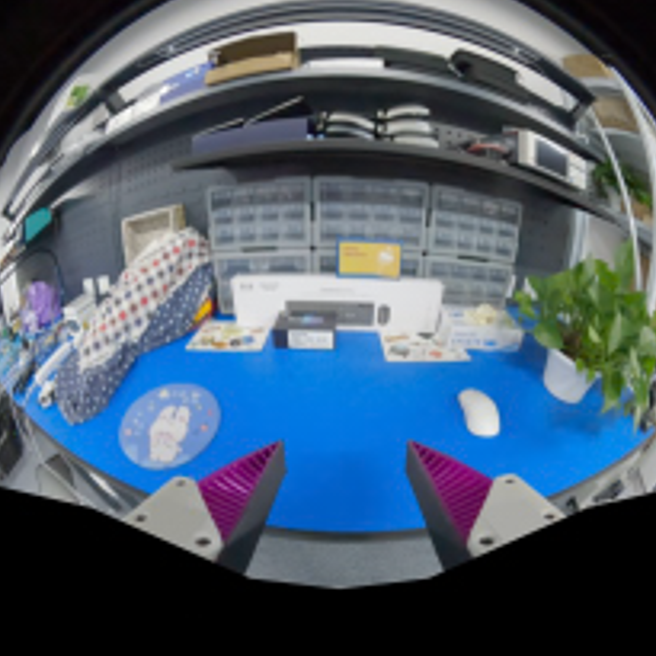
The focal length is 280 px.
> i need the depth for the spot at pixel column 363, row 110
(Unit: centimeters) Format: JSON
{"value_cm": 61.6}
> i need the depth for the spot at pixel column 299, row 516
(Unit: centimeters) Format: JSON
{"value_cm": 29.7}
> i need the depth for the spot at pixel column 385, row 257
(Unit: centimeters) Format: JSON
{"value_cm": 62.2}
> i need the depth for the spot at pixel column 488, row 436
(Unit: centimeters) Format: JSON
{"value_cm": 39.2}
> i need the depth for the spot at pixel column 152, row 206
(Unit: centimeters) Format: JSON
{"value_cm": 78.8}
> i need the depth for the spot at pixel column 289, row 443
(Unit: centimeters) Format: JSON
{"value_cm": 40.9}
